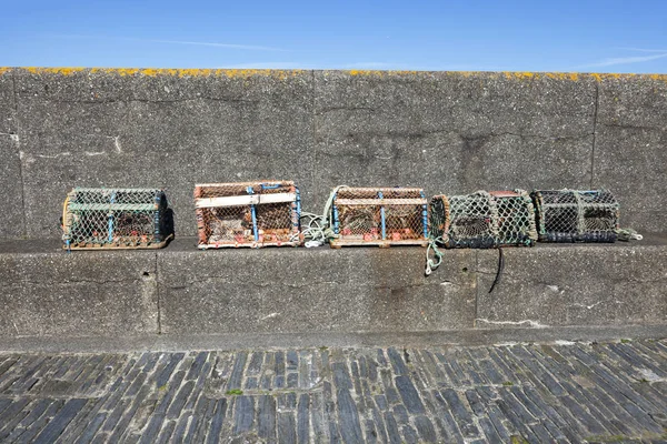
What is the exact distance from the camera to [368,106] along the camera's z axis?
4957 millimetres

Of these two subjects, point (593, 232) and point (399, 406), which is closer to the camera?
point (399, 406)

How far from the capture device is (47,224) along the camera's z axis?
16.1ft

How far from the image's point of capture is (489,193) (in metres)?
4.48

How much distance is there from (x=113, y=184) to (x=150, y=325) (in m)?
1.58

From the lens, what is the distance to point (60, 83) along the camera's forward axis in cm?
470

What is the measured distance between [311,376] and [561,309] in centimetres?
232

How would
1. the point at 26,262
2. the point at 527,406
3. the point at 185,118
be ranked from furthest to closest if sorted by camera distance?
the point at 185,118
the point at 26,262
the point at 527,406

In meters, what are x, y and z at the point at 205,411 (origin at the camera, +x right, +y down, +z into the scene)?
(-0.79, 1.17, 3.06)

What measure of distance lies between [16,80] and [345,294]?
12.0 ft

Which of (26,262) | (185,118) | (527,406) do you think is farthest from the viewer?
(185,118)

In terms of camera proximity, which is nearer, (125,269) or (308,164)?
(125,269)

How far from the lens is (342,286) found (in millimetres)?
4195

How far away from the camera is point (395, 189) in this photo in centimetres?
454

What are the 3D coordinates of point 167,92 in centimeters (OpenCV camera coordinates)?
(-161, -125, 480)

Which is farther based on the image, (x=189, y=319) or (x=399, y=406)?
(x=189, y=319)

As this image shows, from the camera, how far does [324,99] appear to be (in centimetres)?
491

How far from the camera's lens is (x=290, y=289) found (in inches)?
165

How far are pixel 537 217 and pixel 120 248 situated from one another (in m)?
3.72

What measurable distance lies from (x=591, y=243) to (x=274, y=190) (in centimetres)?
289

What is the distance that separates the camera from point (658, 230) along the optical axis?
537 centimetres

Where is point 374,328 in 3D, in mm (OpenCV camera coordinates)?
(346, 904, 4234)

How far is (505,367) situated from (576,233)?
1.58 m
